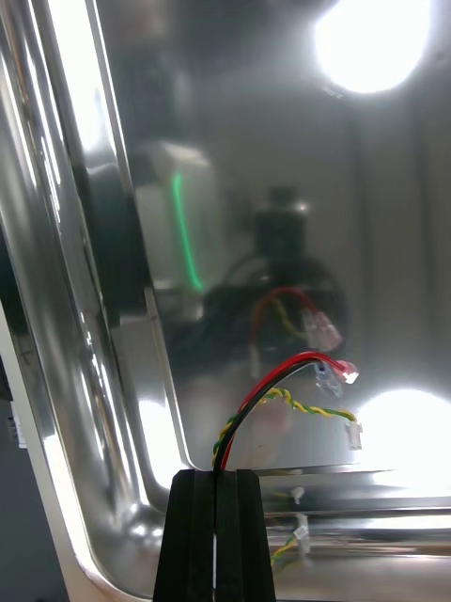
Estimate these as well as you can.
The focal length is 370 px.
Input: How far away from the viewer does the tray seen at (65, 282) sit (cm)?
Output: 17.1 centimeters from the camera.
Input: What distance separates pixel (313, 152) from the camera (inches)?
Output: About 6.0 inches.
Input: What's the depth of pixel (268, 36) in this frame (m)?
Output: 0.146 meters.
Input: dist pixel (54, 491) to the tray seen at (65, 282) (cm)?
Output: About 9.8 centimeters apart.
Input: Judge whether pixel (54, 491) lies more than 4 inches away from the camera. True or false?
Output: True.
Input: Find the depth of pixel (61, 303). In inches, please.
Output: It's 6.7 inches away.
